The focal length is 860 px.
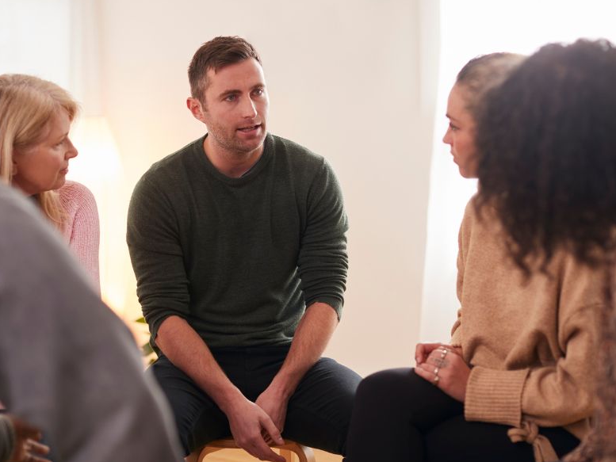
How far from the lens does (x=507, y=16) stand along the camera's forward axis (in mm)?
3175

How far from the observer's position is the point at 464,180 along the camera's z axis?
10.8 feet

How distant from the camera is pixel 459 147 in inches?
74.4

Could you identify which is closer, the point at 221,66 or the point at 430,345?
the point at 430,345

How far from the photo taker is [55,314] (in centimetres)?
76

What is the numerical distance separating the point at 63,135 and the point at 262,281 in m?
0.68

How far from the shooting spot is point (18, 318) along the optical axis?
751mm

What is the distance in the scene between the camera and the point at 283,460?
222 centimetres

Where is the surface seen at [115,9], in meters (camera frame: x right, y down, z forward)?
(-0.98, -1.13, 4.33)

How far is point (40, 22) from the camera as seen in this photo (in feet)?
13.5

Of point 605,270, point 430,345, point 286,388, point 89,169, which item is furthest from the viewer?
point 89,169

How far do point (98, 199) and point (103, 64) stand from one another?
0.72 m

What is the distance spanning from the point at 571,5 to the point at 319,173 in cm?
121

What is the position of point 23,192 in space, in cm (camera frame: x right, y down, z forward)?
(-71, -10, 214)

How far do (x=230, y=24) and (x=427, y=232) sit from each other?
4.65ft

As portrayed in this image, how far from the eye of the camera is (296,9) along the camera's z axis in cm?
380

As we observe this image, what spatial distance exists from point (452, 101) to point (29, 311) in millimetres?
1323

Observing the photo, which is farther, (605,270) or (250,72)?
(250,72)

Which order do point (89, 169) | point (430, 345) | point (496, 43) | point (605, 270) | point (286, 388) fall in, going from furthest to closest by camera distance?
point (89, 169) > point (496, 43) > point (286, 388) > point (430, 345) > point (605, 270)

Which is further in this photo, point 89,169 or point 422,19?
point 89,169

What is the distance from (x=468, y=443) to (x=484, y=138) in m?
0.73

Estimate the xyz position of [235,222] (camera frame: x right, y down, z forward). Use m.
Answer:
(-0.21, -0.02, 2.43)

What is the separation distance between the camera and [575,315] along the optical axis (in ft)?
5.18
